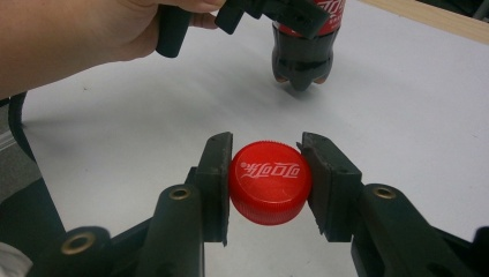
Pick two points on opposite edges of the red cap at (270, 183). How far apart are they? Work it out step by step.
True size ≈ 3.0 cm
Edge pixels: (270, 141), (270, 225)
Apparent size = 225 - 141 = 84 px
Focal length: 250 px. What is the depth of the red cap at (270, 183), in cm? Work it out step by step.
Distance = focal length * true size / apparent size = 250 * 3.0 / 84 = 8.9 cm
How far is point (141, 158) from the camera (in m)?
0.259
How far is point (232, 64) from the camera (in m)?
0.336
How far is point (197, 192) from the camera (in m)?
0.069
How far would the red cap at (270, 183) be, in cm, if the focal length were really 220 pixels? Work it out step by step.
Distance = focal length * true size / apparent size = 220 * 3.0 / 84 = 7.9 cm
